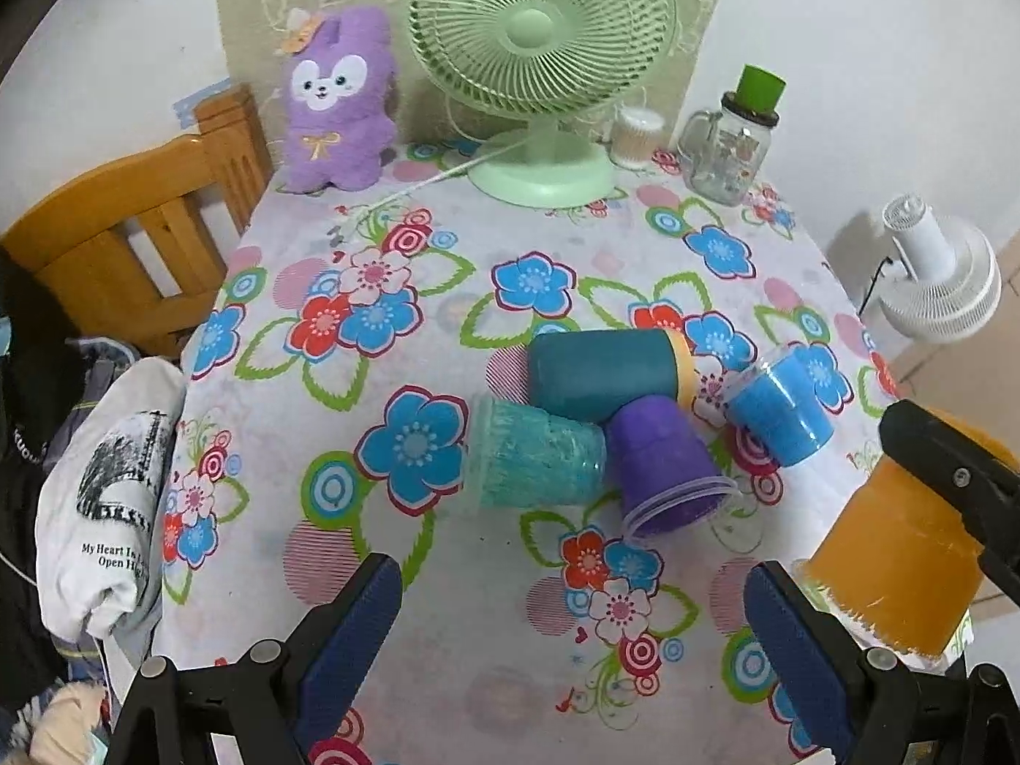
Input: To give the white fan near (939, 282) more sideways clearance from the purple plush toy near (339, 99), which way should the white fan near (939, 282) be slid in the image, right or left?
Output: right
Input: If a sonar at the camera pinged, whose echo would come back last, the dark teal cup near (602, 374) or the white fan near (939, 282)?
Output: the white fan
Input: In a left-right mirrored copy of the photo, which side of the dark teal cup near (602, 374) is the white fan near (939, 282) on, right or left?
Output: left
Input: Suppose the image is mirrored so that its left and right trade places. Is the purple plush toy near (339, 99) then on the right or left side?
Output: right
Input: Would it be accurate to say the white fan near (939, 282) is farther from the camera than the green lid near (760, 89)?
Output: yes
